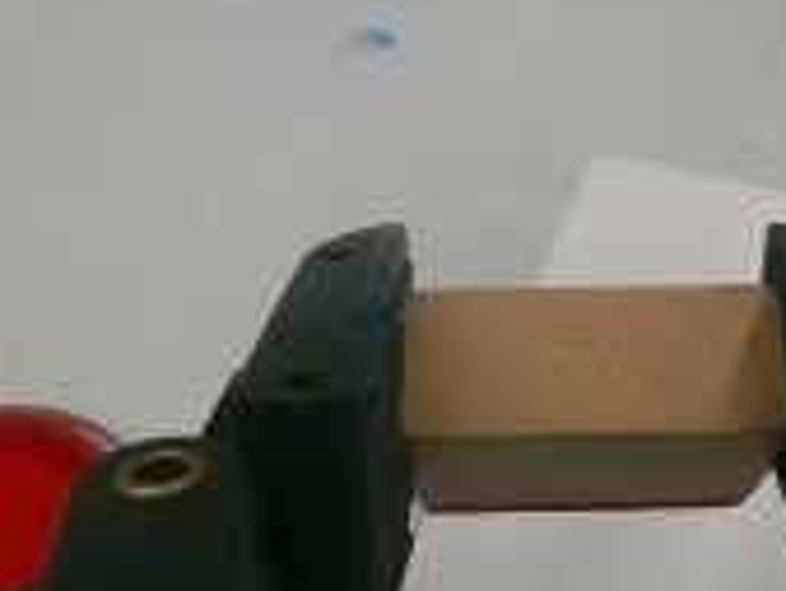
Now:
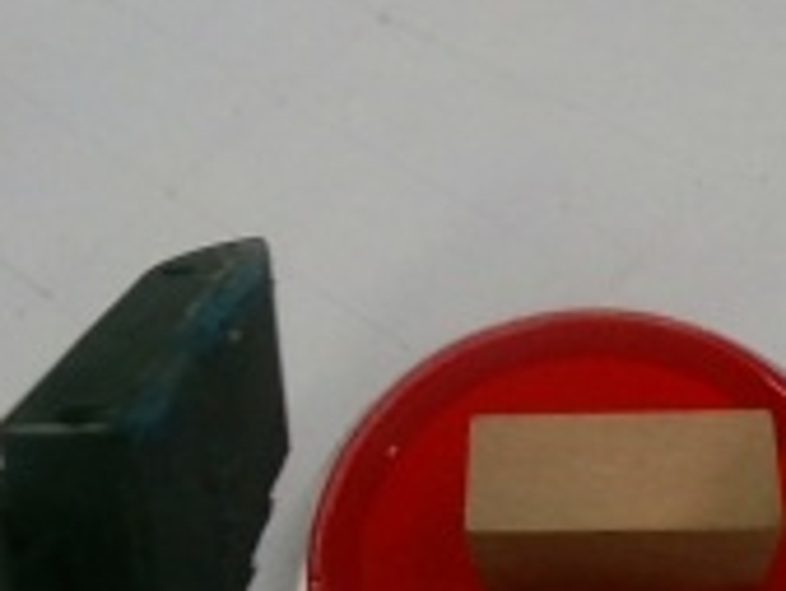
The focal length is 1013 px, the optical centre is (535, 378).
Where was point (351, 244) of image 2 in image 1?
out of view
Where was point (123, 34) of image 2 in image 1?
out of view
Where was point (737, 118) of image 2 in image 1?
[103, 202]
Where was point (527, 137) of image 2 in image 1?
out of view
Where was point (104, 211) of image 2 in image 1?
out of view
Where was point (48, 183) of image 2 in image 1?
out of view
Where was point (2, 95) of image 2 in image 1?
out of view
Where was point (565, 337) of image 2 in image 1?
out of view
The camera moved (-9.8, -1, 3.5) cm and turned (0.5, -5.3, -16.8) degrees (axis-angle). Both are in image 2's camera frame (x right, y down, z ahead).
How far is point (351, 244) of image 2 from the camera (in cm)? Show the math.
In image 1: out of view, so can't triangulate
Depth by eye ≈ 18.3 cm
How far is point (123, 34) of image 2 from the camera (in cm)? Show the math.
In image 1: out of view, so can't triangulate
Depth by eye ≈ 21.8 cm
